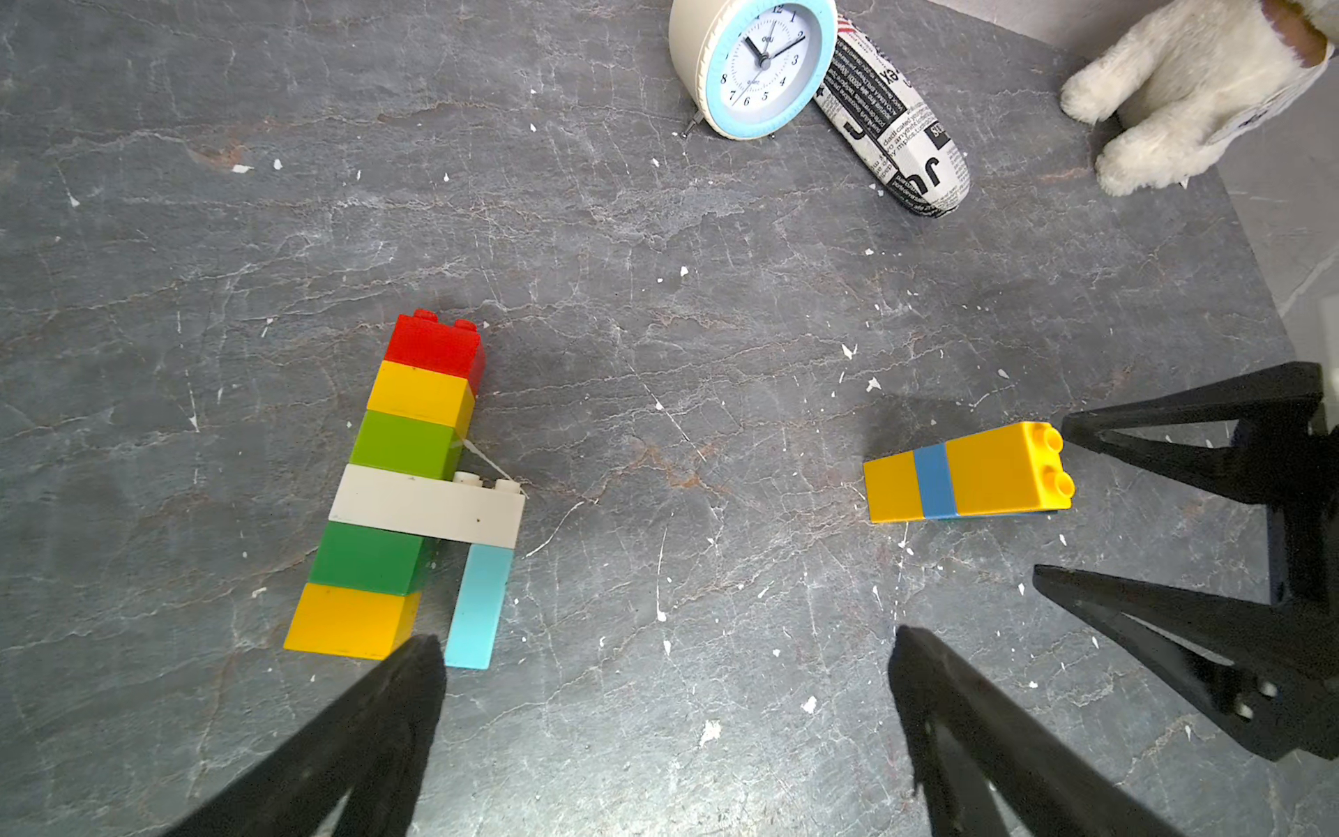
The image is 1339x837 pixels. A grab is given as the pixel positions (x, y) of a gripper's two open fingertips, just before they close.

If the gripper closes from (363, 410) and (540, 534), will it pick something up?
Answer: Yes

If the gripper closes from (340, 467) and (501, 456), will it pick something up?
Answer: Yes

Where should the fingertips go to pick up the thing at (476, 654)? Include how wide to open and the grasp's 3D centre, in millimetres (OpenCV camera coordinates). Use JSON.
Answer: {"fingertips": [[340, 462], [553, 501]], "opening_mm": 86, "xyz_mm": [-92, 33, 199]}

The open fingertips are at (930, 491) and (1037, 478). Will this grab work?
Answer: Yes

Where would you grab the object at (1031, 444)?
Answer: [[961, 407], [1004, 550]]

